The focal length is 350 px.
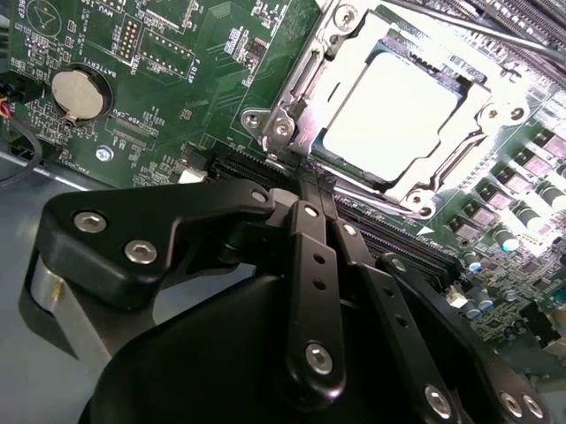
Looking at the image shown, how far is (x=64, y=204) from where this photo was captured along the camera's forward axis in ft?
0.239

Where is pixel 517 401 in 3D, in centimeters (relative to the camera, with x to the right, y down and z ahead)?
(5.1, 4.2, 7.5)

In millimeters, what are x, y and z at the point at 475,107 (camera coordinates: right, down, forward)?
(76, -40, 137)

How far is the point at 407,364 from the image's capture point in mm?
68

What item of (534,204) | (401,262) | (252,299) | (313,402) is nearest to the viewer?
(313,402)

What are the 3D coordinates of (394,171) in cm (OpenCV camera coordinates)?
(4.9, -1.7, 15.2)

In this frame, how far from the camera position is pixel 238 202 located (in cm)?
10.2

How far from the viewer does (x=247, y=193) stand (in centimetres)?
10.8

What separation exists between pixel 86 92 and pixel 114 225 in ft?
0.297

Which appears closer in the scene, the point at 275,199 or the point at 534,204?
the point at 275,199

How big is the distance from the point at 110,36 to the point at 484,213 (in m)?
0.175

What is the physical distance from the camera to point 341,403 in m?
0.064

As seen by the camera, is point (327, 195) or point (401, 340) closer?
point (401, 340)

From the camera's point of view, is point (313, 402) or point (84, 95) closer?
point (313, 402)

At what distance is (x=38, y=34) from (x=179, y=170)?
73 millimetres

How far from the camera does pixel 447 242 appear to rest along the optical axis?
0.182m

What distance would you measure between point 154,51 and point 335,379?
0.427ft

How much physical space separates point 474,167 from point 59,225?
158 millimetres

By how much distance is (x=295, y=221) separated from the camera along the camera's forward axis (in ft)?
0.356

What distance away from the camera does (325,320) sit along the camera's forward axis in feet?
0.236

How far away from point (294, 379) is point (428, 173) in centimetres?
12.2

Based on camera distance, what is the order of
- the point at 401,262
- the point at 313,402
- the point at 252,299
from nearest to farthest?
the point at 313,402
the point at 252,299
the point at 401,262

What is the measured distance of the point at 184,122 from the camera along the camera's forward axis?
149 millimetres
